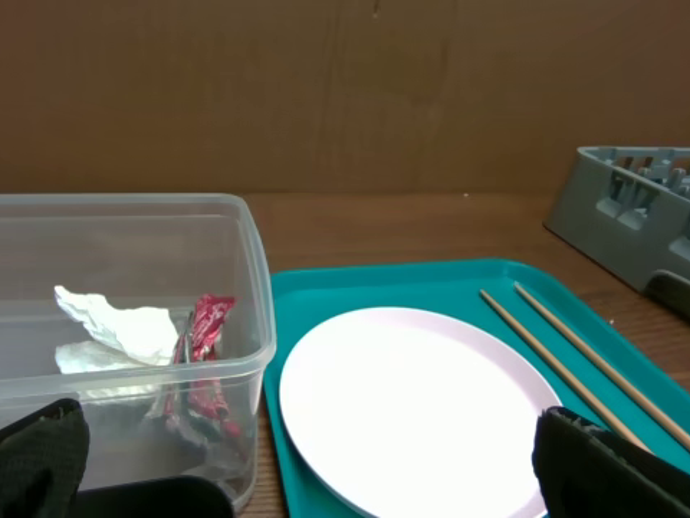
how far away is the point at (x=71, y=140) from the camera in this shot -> ~51 cm
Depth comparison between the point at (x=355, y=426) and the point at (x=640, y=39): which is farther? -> The point at (x=640, y=39)
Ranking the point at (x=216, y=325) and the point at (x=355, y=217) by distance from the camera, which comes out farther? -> The point at (x=355, y=217)
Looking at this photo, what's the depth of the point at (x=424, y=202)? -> ~65 cm
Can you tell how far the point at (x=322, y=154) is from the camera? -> ~60 cm
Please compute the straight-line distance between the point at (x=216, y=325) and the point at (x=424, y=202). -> ~41 cm
